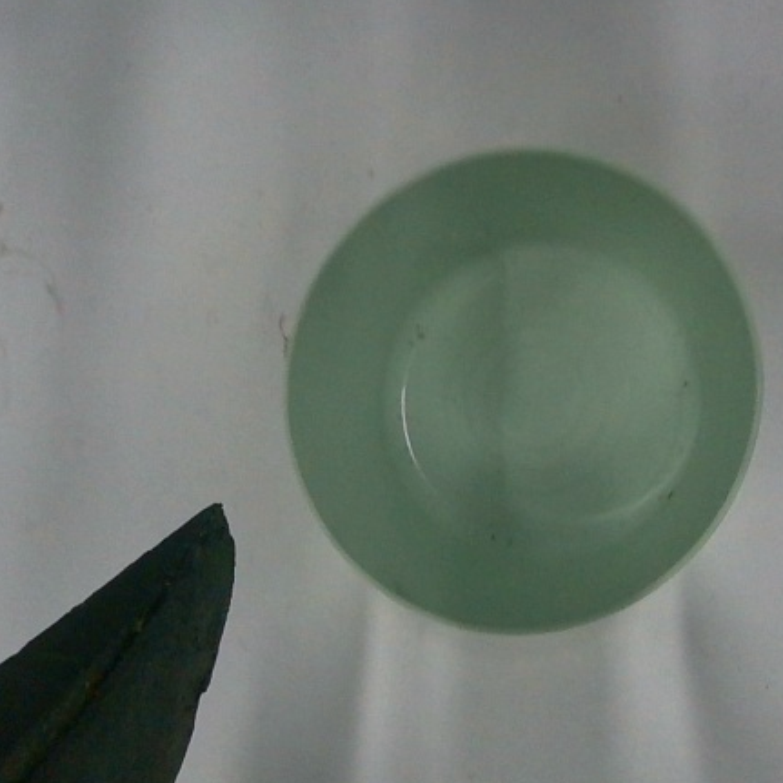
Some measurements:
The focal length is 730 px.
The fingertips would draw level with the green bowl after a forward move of twelve centimetres.
